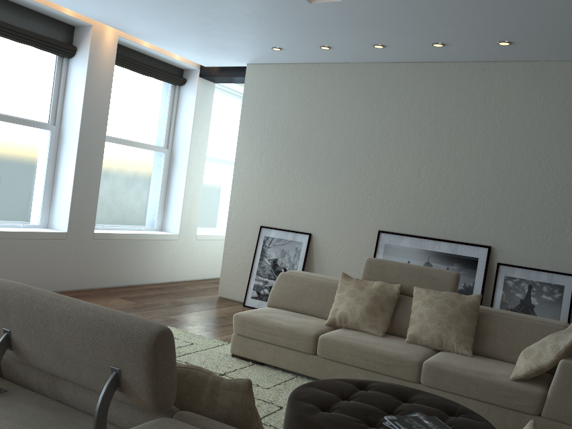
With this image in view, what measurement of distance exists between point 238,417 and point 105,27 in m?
5.97

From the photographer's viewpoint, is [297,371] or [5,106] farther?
[5,106]

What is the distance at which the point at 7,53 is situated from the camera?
19.9ft

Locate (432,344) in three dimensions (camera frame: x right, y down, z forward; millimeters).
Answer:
(1074, 950, 4421)

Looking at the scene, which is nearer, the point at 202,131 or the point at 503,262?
the point at 503,262

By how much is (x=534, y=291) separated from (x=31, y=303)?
16.5 feet

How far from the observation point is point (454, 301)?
4513 millimetres

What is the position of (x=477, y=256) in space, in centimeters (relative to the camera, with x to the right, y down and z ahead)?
(192, 42, 604)

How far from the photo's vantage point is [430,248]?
6.27 meters

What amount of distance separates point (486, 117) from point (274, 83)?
2568mm

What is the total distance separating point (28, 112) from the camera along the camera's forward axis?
638 cm

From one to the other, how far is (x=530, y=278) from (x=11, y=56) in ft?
18.7

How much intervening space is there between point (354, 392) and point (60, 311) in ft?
6.28

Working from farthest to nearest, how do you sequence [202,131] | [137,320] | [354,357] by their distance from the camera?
[202,131], [354,357], [137,320]

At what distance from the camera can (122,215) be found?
776cm

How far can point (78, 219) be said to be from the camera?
6.70 m

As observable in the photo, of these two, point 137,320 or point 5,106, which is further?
point 5,106

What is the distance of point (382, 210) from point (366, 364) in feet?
8.58

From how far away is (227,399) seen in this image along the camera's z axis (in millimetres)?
1727

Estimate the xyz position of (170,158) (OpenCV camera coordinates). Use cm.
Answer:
(-165, -80, 843)

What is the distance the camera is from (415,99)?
21.2 ft

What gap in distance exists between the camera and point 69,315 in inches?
70.6

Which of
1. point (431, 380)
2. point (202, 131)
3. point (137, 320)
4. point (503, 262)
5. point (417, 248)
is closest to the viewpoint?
point (137, 320)
